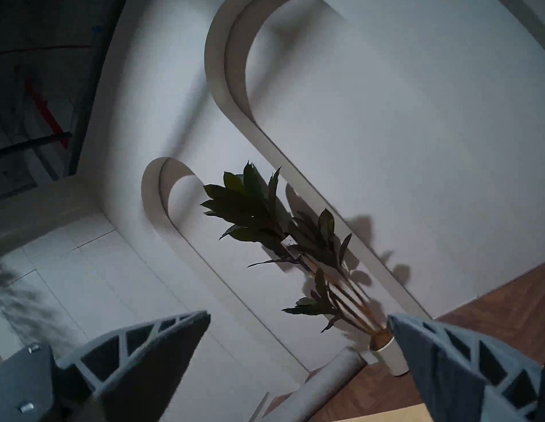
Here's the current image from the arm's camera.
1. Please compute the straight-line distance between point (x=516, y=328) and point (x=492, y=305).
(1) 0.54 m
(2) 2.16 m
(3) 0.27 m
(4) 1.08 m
(3)
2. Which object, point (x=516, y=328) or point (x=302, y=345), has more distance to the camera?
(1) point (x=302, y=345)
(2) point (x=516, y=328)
(1)
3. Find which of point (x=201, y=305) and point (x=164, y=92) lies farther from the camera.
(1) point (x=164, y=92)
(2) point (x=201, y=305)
(2)
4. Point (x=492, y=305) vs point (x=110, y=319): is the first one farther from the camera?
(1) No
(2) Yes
(1)
